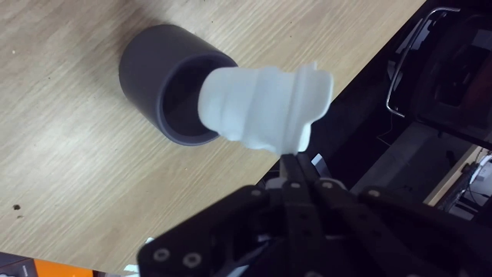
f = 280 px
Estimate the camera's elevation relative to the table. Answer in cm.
Approximately 27.8 centimetres
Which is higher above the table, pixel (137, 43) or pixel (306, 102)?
Pixel (306, 102)
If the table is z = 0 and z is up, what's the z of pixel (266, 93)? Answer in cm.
Approximately 16.1 centimetres
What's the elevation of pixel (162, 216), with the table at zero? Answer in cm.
Approximately 0.0 centimetres
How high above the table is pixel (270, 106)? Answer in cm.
Approximately 16.7 centimetres
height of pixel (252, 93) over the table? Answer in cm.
Approximately 15.4 centimetres
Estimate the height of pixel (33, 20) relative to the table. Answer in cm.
Approximately 0.0 centimetres
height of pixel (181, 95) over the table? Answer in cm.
Approximately 5.7 centimetres
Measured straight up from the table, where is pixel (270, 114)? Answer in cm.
Approximately 16.9 centimetres
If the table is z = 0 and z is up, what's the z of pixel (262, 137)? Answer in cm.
Approximately 17.1 centimetres
